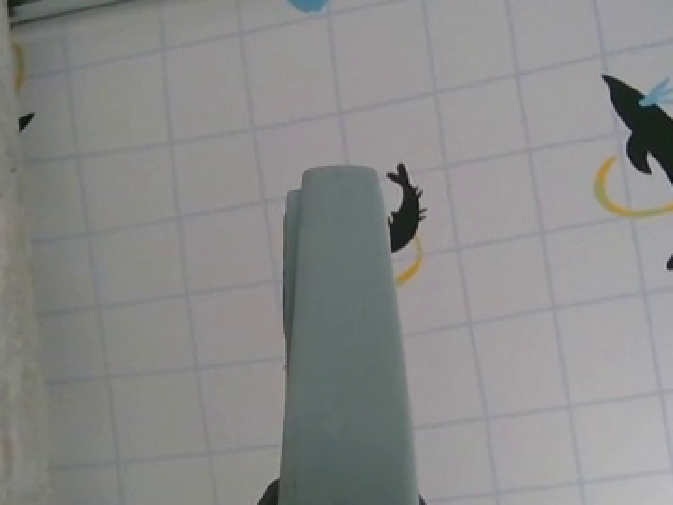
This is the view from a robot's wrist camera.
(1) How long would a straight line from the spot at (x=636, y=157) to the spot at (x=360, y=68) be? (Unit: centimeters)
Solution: Straight line: 25.8 centimeters.
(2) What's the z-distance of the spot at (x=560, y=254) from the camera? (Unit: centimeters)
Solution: It's roughly 64.4 centimeters from the lens.
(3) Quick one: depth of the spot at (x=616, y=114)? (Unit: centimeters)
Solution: I'd estimate 64.7 centimeters.
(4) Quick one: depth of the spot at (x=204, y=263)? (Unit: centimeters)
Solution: Approximately 68.0 centimeters.
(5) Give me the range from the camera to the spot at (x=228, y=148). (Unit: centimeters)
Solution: It's roughly 68.5 centimeters from the lens.
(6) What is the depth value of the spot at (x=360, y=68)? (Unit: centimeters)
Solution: It's about 67.5 centimeters away.
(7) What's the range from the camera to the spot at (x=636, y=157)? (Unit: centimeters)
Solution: The spot at (x=636, y=157) sits about 64.2 centimeters away.
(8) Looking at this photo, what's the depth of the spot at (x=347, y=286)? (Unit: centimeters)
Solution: Around 8.6 centimeters.
